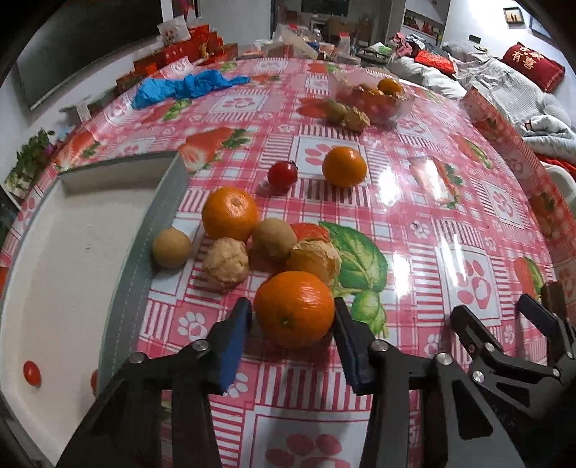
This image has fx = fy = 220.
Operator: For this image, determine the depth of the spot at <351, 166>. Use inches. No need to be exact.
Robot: 6 in
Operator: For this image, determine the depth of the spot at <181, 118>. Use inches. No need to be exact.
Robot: 10 in
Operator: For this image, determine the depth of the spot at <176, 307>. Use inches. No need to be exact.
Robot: 5 in
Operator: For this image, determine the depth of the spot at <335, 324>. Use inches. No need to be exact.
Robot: 4 in
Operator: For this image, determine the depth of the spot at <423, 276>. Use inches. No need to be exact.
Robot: 6 in
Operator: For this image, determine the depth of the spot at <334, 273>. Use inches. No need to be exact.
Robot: 5 in
